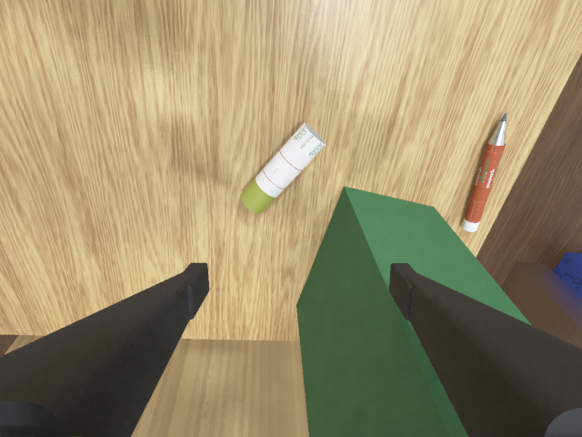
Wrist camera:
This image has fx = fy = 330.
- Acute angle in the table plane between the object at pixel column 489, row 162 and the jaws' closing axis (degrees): 90°
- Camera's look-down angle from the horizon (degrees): 57°
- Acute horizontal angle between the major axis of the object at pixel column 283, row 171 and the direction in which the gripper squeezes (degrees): 48°
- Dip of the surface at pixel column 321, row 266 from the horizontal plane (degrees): 90°
